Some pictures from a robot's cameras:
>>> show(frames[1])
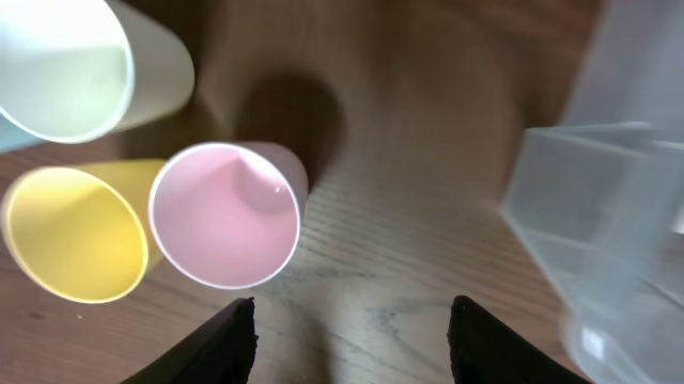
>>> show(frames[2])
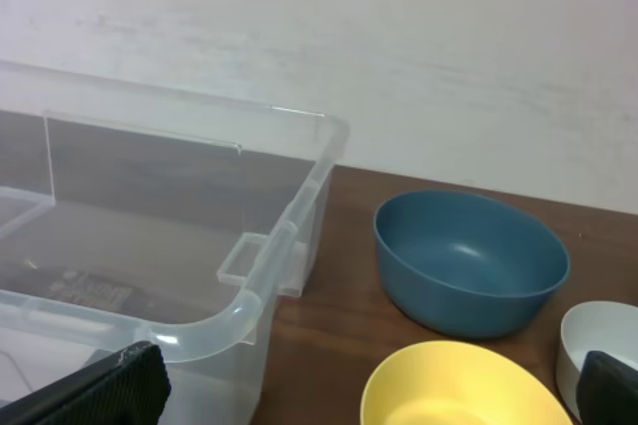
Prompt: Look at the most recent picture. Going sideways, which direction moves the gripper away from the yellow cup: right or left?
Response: Left

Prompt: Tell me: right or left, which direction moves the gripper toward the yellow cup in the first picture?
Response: Left

